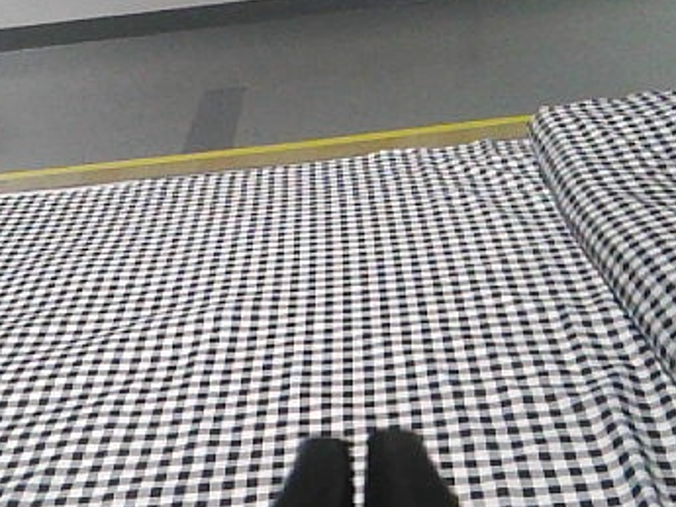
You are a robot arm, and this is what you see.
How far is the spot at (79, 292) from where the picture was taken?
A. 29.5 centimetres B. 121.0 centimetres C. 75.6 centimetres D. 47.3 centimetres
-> B
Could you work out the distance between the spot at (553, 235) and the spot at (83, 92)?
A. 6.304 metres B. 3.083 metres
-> B
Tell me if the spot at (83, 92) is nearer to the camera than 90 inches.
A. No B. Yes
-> A
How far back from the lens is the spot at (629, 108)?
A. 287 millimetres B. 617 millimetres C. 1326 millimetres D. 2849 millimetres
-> C
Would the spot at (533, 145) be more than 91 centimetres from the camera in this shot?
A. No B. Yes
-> B
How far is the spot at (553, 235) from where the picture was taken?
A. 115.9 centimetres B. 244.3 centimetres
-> A
